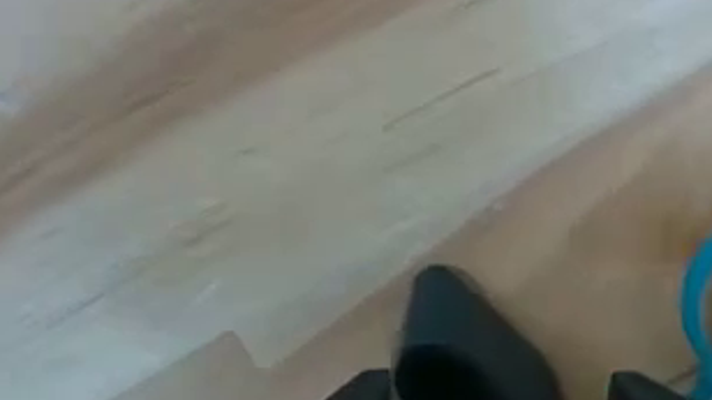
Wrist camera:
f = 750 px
[request] Tell me how far into the scene pixel column 391, row 21 sits, measured from the camera.
[reply] 9.8 centimeters.
[request] Along the viewing direction, how far away is pixel column 186, row 315?
[reply] 11.1 centimeters.
[request] Camera distance of pixel column 75, row 77?
[reply] 10.5 centimeters.
[request] How distant is pixel column 250, row 204 from pixel column 186, row 315?
[reply] 2.0 centimeters.
